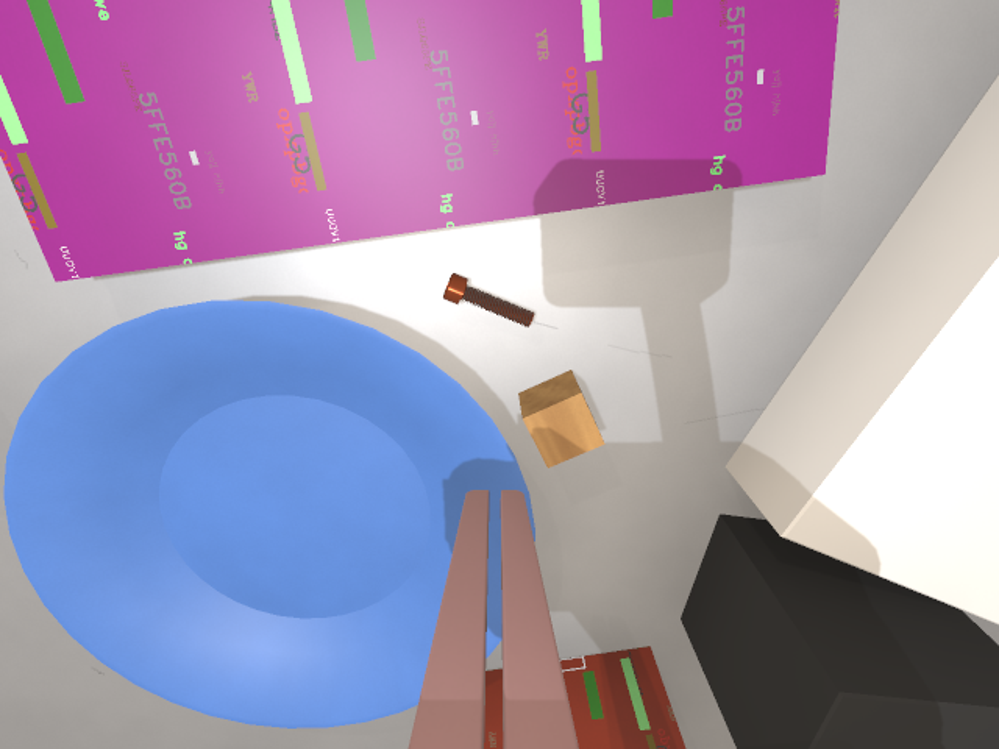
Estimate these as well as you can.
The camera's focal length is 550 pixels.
1. Tell me how far the end effector's fingertips are from the block at x=559, y=418. Round it.
It measures 6 cm.
2. Are the gripper and the bolt aligned to within 1.5 cm?
No
3. The surface at x=77, y=621 and the plate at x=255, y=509, which one is more close to the robot fingers?
The answer is the plate.
4. does the tool need to go right to center on the box at x=834, y=651
Yes
5. Give the distance from the end effector fingertips to the surface at x=124, y=500. Round it.
About 16 cm from the surface at x=124, y=500.
6. You're looking through the wrist camera. How would you move to aim straight at the surface at x=350, y=731? Round it.
Approximately 7 cm to the left and 18 cm down.
7. In its own camera frame, must the tool tip rise or drop to point straight at the box at x=834, y=651?
The answer is down.
